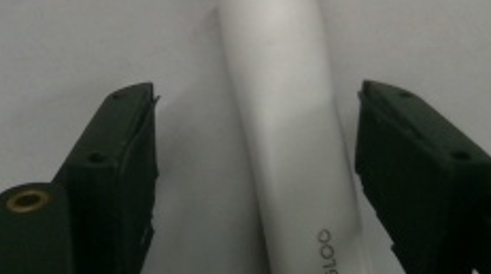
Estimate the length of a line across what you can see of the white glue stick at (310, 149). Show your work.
Physical span ≈ 2.0 cm
Opposite edges: (252, 161), (342, 144)
Apparent span = √((342 - 252)² + (161 - 144)²) = 92 px
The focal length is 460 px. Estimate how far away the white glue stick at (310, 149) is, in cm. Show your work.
Distance from the camera = focal length × physical span / apparent span = 460 × 2.0 / 92 = 10.0 cm
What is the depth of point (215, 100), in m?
0.120
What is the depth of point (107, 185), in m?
0.067
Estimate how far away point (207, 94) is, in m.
0.120
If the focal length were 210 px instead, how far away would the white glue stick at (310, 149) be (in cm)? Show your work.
Distance from the camera = focal length × physical span / apparent span = 210 × 2.0 / 92 = 4.6 cm
